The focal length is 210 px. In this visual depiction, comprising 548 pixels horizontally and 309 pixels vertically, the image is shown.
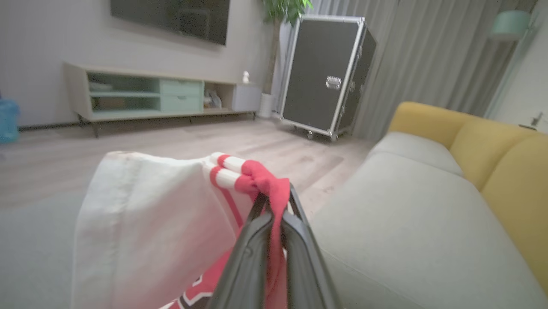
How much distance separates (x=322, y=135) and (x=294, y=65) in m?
0.971

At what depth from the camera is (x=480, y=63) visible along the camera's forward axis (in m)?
2.432

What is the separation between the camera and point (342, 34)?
6.953 feet

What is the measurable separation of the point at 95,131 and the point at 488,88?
162.70 inches

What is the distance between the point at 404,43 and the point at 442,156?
6.920 feet

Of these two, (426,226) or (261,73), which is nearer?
(426,226)

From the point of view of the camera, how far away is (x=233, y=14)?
8.230ft

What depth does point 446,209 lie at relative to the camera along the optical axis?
700 mm

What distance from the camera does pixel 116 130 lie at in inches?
70.78

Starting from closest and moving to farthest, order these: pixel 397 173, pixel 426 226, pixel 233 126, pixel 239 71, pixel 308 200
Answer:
1. pixel 426 226
2. pixel 397 173
3. pixel 308 200
4. pixel 233 126
5. pixel 239 71

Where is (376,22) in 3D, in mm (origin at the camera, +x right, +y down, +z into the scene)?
(1419, -2092, 2878)

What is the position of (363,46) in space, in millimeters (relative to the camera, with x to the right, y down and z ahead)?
(965, -1352, 2253)

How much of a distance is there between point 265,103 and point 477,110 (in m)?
2.787

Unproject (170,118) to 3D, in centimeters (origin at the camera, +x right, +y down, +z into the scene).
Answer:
(-119.2, -60.5, 238.7)

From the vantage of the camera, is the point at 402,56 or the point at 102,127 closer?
the point at 102,127

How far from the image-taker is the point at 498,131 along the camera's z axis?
1194 mm

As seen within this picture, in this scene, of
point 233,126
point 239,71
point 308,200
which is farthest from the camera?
point 239,71

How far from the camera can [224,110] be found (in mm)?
2539

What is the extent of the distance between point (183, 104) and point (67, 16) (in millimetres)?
985

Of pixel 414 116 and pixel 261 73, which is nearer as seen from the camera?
pixel 414 116

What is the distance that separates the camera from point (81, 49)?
1.537 meters

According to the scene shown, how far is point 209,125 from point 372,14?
8.956 ft

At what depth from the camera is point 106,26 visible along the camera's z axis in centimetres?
160.4
